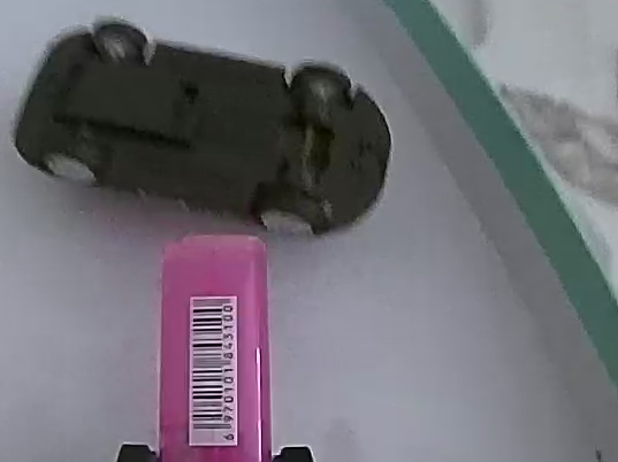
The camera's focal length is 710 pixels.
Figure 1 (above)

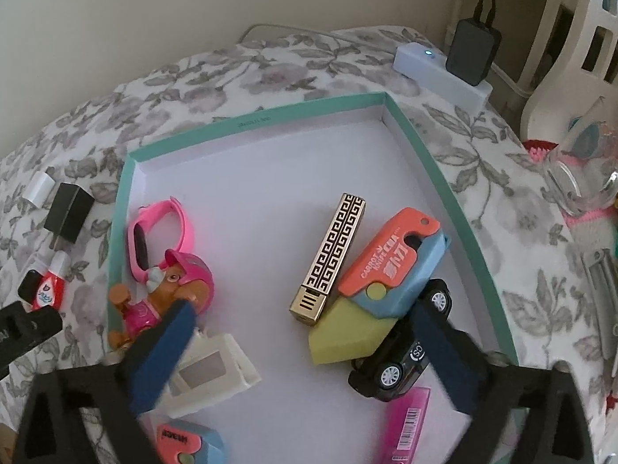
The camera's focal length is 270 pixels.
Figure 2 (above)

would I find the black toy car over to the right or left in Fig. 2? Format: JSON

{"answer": "right"}

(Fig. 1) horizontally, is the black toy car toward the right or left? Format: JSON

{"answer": "left"}

